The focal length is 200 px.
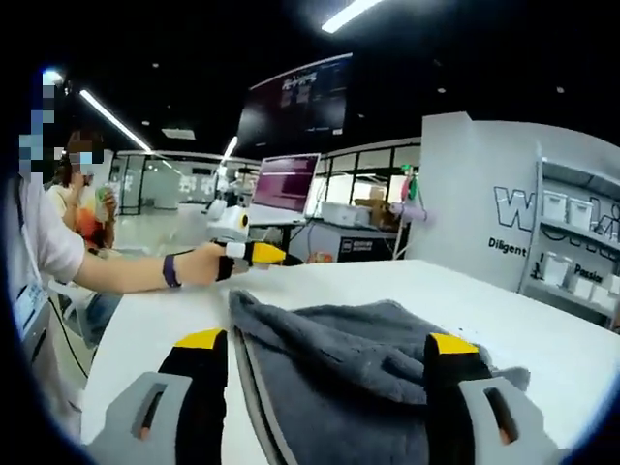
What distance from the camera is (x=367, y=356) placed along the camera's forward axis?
0.514 feet

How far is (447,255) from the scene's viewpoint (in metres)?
2.247

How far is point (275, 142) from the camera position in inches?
28.20

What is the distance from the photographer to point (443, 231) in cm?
227.5

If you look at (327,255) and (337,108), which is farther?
(327,255)

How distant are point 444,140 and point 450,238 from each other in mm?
1330

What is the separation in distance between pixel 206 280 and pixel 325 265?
0.407 m

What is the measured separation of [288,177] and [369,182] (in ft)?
12.630

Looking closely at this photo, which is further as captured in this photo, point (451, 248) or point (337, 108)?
point (451, 248)

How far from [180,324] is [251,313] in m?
0.121

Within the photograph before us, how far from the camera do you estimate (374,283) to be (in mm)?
572

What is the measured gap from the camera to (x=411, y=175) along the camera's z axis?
2278mm

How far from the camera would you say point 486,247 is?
1.901 meters

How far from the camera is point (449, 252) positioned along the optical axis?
2221mm

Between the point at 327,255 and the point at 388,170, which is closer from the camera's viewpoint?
the point at 327,255

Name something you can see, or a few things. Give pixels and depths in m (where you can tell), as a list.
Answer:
- monitor (286, 182): 0.759 m
- table (543, 335)
- towel (338, 369): 0.157 m

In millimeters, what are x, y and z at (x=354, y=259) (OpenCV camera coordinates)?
(366, 196, 2375)

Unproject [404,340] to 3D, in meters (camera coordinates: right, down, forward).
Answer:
(0.134, 0.161, 0.289)
